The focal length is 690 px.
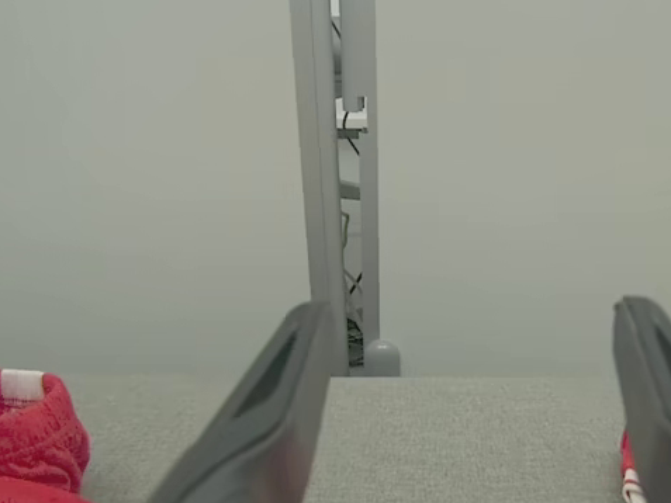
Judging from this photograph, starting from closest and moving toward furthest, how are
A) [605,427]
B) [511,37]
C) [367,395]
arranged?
[605,427] → [367,395] → [511,37]

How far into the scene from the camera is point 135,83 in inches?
26.54

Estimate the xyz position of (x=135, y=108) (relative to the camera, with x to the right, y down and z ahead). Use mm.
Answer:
(-182, -134, 682)

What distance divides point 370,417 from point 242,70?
1.257ft

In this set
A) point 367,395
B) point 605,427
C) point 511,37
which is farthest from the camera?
point 511,37

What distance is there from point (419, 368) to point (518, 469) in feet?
1.39

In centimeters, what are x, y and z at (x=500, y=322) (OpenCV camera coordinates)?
(17.5, 7.6, 73.3)

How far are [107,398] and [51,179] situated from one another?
33.4 centimetres

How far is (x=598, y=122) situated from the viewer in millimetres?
637

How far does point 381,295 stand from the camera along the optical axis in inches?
29.28

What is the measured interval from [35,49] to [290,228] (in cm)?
27.8

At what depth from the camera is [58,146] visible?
2.295 ft

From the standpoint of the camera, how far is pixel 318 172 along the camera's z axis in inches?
27.31

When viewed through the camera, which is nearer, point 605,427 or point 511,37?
point 605,427

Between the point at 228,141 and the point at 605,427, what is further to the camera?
the point at 228,141

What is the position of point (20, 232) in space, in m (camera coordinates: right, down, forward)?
(-0.298, -0.020, 0.732)

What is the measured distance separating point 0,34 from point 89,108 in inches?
3.80

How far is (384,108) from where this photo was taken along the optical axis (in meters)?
0.67

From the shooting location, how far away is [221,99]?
2.208 feet

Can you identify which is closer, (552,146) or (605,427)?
(605,427)

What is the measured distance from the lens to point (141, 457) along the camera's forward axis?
0.38 metres

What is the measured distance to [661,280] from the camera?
0.68 meters

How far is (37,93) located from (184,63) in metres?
0.14
